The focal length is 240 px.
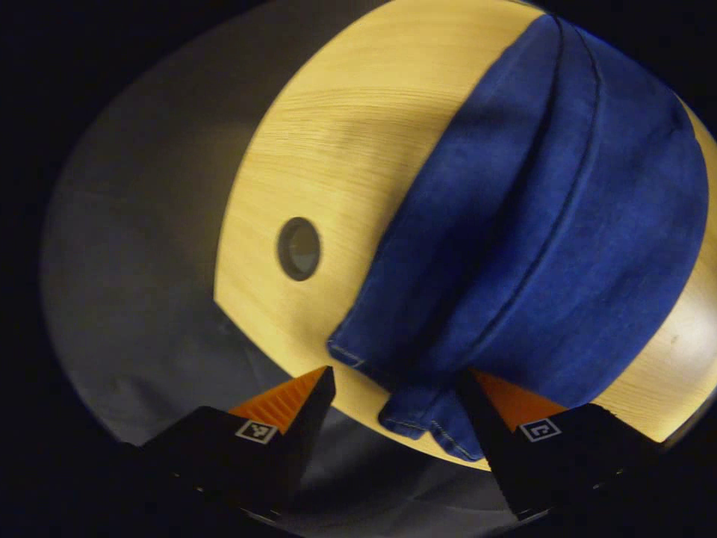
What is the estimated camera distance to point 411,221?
118mm

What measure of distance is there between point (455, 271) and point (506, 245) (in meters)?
0.029

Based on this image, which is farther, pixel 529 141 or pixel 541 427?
pixel 529 141

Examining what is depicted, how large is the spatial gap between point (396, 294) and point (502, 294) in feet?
0.186

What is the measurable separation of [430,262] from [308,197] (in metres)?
0.099

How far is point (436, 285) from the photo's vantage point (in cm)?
11.7

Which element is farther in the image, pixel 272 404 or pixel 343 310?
pixel 343 310

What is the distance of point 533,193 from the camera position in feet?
0.261

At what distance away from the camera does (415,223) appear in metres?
0.118

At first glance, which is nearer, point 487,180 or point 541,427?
point 541,427

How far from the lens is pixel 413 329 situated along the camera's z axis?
5.00 inches

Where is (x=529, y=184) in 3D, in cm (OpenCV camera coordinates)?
(7.5, -4.4, 8.0)

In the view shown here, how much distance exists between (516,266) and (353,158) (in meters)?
0.118

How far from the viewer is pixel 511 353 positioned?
95 millimetres

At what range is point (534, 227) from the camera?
0.269ft

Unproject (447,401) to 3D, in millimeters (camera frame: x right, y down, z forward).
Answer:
(51, 93, 117)

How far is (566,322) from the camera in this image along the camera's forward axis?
0.079 meters

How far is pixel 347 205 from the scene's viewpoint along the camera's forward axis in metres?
0.143

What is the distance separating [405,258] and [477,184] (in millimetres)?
58

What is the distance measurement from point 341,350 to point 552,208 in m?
0.155

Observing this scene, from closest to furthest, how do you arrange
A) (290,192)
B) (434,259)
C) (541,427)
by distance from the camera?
(541,427), (434,259), (290,192)

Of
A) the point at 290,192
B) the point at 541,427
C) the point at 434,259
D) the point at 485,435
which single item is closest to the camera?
the point at 541,427

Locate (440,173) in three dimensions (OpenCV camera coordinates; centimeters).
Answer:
(3.9, -5.5, 10.6)
